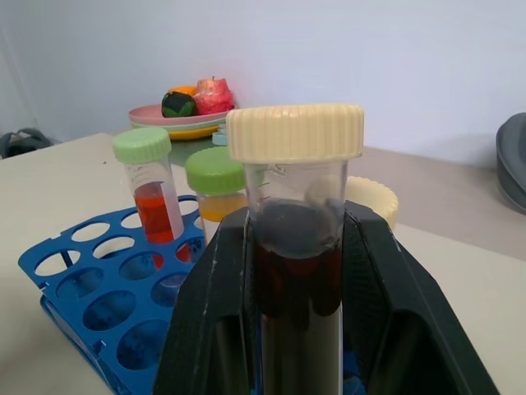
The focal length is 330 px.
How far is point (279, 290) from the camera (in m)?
0.078
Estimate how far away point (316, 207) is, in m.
0.072
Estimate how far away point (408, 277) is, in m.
0.061
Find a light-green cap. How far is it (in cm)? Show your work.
Location: (140, 146)
Edges: (113, 151), (169, 140)
Size in pixels = sqrt((169 - 113)^2 + (151 - 140)^2) = 57 px
True size: about 3.2 cm
Distance = focal length * true size / size in pixels = 330 * 3.2 / 57 = 18.5 cm
